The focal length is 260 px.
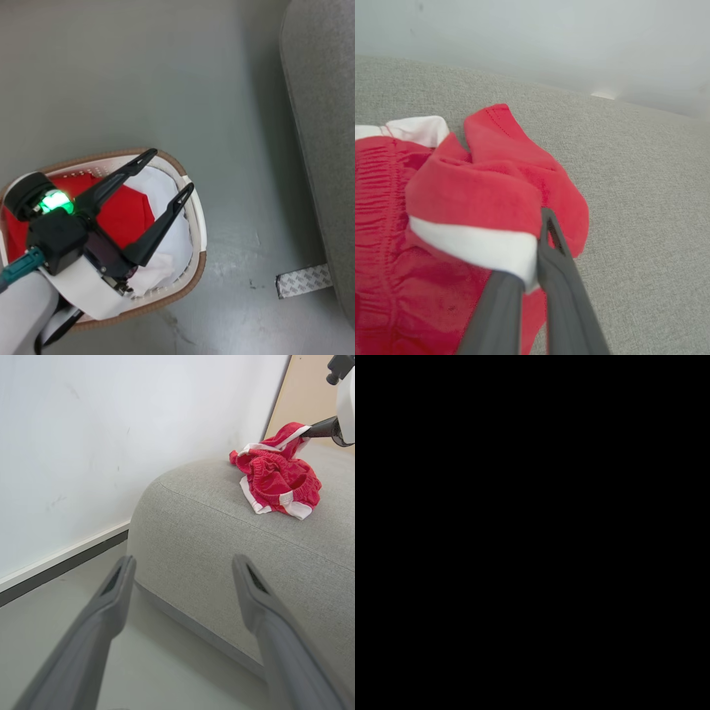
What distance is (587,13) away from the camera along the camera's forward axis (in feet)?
1.418

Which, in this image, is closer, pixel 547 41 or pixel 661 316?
pixel 661 316

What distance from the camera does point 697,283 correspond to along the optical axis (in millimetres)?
199

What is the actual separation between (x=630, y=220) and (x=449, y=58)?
432mm

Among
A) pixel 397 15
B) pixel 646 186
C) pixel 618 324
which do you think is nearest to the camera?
pixel 618 324

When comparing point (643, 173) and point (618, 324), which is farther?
point (643, 173)

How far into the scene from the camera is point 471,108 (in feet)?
0.726

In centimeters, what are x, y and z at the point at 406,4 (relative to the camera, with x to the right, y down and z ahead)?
(-18.3, -25.1, 38.5)

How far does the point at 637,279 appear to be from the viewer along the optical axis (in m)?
0.183

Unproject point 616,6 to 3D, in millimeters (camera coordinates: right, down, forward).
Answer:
(137, -278, 427)

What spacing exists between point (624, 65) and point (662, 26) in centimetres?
9.5

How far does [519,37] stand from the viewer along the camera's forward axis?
1.500 feet

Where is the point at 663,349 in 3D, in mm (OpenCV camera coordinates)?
(92, 120, 163)

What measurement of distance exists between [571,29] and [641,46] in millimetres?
148

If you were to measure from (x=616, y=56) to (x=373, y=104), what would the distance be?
0.463 meters

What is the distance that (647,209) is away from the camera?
22.0 centimetres

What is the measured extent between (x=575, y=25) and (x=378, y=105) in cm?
37.5

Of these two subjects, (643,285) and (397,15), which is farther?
(397,15)

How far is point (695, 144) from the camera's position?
30.5 centimetres

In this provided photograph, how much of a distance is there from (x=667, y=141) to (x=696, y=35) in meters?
0.344

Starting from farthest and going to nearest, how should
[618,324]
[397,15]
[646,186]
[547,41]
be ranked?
[547,41] → [397,15] → [646,186] → [618,324]

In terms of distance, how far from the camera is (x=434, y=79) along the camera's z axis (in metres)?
0.233

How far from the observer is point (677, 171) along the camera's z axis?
0.260m
